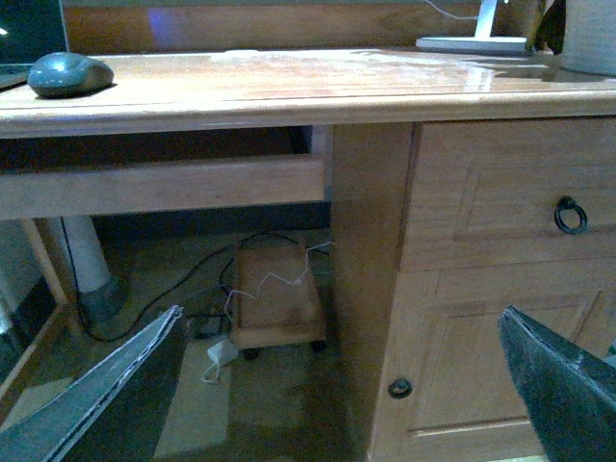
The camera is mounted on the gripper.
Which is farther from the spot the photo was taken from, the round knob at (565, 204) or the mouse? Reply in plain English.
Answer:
For the round knob at (565, 204) versus the mouse, the deeper object is the round knob.
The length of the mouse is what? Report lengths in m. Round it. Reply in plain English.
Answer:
The longest side of the mouse is approximately 0.09 m.
